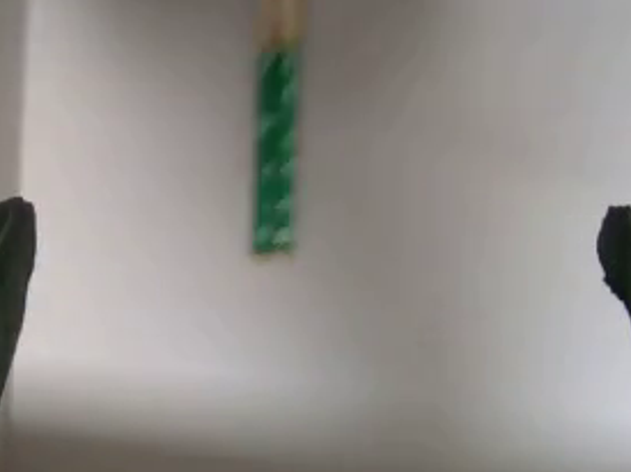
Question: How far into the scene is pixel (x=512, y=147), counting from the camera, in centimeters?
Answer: About 25.6 centimeters.

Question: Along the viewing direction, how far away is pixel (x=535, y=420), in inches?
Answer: About 10.6 inches.

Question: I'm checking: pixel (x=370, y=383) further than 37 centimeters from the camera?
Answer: No.

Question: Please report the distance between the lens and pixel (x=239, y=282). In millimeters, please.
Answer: About 266 millimeters.

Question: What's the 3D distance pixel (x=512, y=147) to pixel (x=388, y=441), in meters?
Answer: About 0.112 meters.

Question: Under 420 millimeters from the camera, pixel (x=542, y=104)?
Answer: Yes.

